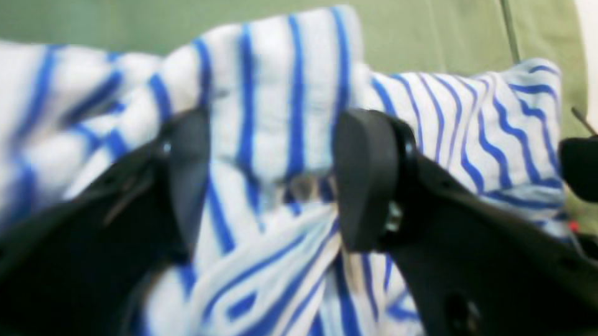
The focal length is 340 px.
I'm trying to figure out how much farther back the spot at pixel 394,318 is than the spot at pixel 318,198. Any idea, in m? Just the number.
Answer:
0.028
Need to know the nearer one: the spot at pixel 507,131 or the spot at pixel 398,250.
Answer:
spot at pixel 398,250
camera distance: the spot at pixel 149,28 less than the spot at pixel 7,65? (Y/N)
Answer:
N
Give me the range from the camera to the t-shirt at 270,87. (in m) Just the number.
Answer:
0.113
